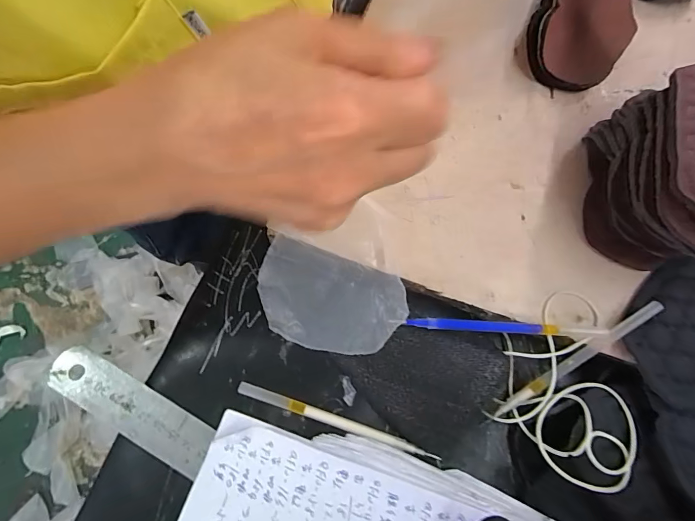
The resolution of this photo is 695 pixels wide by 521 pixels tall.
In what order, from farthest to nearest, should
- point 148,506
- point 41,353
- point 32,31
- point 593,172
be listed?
1. point 41,353
2. point 593,172
3. point 148,506
4. point 32,31

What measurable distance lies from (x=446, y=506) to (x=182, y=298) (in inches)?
33.42

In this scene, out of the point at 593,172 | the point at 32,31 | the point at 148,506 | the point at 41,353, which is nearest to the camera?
the point at 32,31

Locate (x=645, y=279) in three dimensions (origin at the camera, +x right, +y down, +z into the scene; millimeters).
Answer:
(185, 12, 241)

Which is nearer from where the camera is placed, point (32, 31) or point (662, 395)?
point (32, 31)

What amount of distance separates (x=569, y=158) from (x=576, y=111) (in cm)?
4.2

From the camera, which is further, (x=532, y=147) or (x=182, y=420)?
(x=532, y=147)

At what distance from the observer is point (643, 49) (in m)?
0.310

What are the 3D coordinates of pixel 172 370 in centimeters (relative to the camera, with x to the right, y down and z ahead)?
(-10.3, 6.4, 22.7)

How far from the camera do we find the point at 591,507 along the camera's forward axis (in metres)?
0.208

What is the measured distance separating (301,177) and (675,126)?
0.204 meters

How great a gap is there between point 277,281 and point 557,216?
0.596 feet

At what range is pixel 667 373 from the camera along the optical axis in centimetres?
21.9

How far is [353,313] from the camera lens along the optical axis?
0.227 meters

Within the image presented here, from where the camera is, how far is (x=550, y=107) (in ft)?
0.892

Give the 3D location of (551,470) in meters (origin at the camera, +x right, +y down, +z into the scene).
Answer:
(0.113, 0.116, 0.214)

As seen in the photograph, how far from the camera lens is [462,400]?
214 mm

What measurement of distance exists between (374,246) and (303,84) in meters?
0.121

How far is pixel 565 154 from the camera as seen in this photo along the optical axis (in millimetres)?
262

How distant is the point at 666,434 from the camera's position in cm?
21.1

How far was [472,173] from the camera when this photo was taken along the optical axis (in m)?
0.253

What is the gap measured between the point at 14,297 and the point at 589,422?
119.6cm

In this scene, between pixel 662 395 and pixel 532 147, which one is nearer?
pixel 662 395
